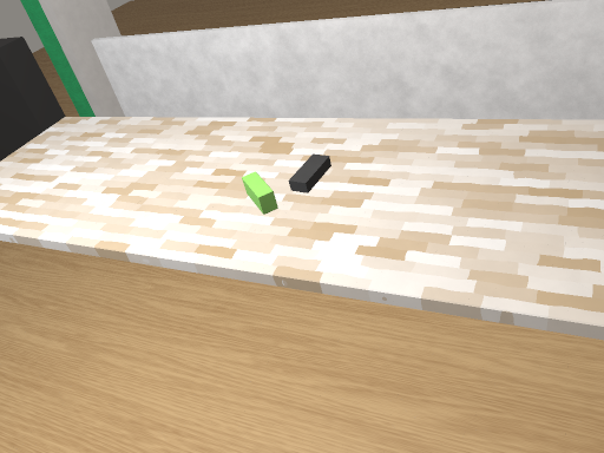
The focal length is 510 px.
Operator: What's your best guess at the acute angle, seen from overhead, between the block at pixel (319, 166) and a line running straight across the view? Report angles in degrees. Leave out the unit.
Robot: 60
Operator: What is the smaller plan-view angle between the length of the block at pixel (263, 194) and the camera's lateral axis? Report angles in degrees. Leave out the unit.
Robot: 64
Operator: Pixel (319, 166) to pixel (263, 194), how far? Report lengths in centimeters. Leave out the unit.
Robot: 15
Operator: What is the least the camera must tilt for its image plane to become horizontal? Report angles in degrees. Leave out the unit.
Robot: 53
